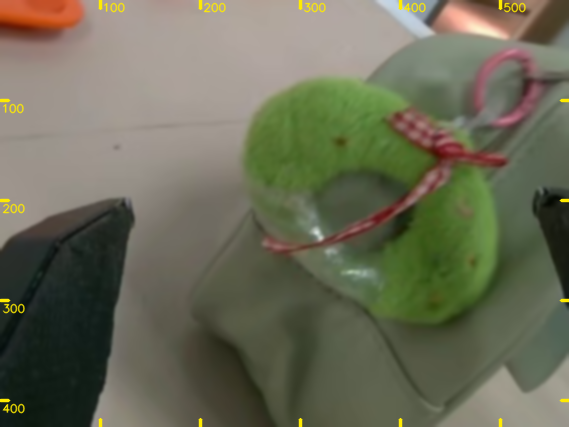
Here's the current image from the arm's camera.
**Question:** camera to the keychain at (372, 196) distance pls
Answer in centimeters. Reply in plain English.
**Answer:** The keychain at (372, 196) sits about 16.5 cm away.

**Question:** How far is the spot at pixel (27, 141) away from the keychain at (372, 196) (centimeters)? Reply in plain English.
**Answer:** Approximately 18.3 cm.

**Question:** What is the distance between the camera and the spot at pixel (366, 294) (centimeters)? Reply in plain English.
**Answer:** Its depth is about 17.5 cm.

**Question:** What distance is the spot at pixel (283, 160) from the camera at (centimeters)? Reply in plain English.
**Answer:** Maybe 16.5 cm.

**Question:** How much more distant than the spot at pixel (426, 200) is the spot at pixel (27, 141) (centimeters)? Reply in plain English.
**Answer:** The spot at pixel (27, 141) sits 11.1 cm further back.

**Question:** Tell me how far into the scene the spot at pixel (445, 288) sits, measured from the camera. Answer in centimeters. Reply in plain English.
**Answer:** The depth is 16.4 cm.

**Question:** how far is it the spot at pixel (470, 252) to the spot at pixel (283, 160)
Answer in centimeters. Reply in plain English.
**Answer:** They're about 5.7 cm apart.

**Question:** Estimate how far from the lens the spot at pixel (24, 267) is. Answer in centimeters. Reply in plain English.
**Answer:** Roughly 7.2 cm.

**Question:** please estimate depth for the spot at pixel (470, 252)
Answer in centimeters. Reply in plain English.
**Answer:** It's roughly 16.0 cm from the lens.

